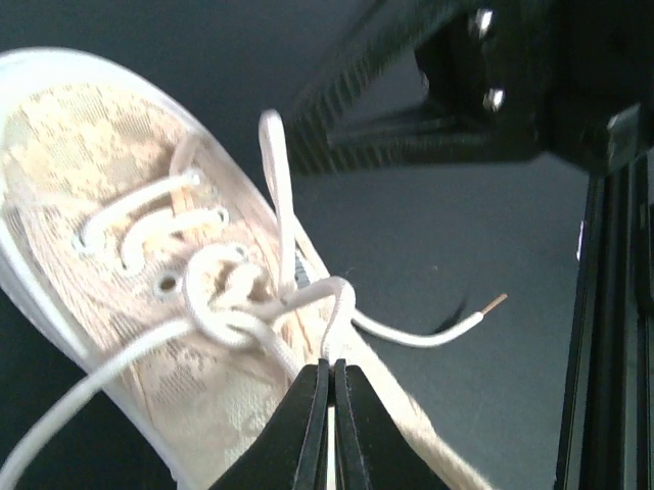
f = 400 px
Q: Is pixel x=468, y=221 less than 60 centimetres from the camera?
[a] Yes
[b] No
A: a
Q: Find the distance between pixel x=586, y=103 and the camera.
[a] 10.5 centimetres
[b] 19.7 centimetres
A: a
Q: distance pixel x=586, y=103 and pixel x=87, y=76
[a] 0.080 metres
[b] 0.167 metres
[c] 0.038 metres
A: b
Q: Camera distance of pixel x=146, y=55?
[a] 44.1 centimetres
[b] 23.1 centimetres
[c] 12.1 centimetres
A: b
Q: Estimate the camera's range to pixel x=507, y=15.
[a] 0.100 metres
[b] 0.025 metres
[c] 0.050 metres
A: a
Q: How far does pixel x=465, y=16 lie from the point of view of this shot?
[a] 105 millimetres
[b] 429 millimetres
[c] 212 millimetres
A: a
